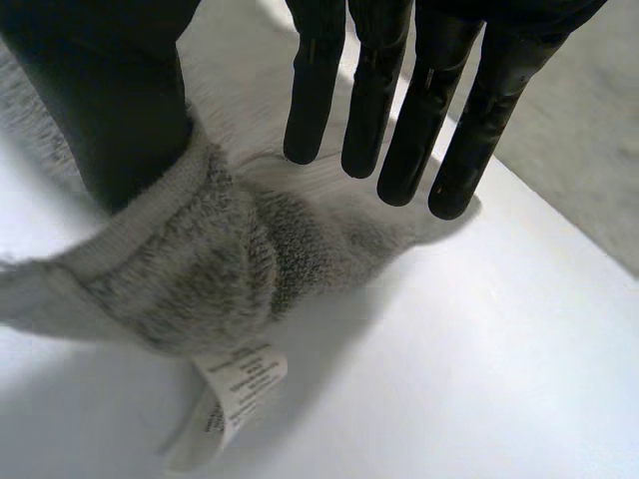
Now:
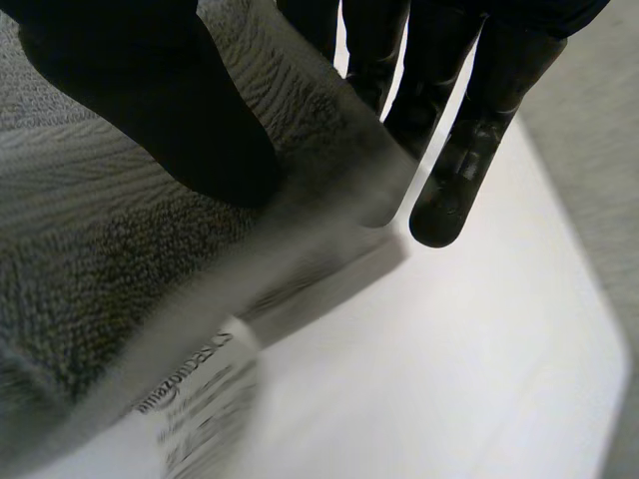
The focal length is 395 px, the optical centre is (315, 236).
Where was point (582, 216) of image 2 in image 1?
[584, 215]
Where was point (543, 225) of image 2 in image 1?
[557, 234]
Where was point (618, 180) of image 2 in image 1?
[602, 172]
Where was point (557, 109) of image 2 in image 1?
[519, 130]
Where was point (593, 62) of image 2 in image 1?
[533, 83]
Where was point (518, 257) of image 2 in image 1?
[554, 272]
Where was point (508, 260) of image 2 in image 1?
[548, 278]
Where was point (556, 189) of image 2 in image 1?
[549, 199]
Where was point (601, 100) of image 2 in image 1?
[554, 111]
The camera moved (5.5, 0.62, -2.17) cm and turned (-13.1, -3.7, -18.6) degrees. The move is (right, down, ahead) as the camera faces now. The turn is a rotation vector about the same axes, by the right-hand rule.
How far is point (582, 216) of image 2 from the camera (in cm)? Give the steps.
Same point in image 1: (584, 215)
Lens distortion: small
With the camera's turn undone = (584, 215) rotated by (13.1, 3.7, 18.6) degrees = (634, 219)
Disparity in x = 634 - 582 = 52 px
Pixels from centre = 634 - 315 = 319 px
Depth = (focal length * move right - pixels from centre * move ahead) / disparity = (395 * 5.5 - 319 * (-2.17)) / 52 = (2172.5 - (-692.23)) / 52 = 2864.73 / 52 = 55.1 cm
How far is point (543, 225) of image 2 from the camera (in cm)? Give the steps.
Same point in image 1: (557, 234)
Lens distortion: small
With the camera's turn undone = (557, 234) rotated by (13.1, 3.7, 18.6) degrees = (597, 228)
Disparity in x = 597 - 543 = 54 px
Pixels from centre = 597 - 315 = 282 px
Depth = (focal length * move right - pixels from centre * move ahead) / disparity = (395 * 5.5 - 282 * (-2.17)) / 54 = (2172.5 - (-611.94)) / 54 = 2784.44 / 54 = 51.6 cm
